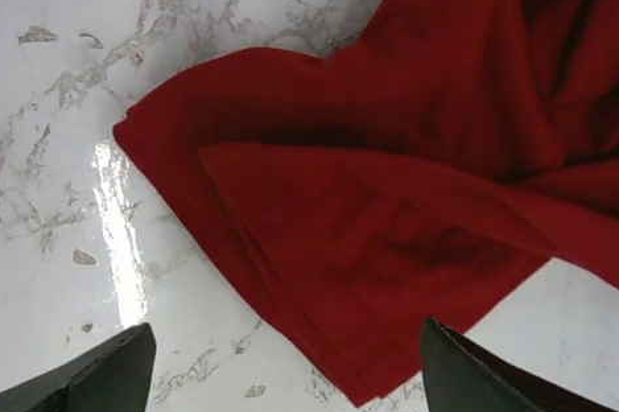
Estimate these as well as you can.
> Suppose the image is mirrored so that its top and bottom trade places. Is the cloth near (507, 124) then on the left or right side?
right
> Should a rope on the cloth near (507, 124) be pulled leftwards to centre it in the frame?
yes
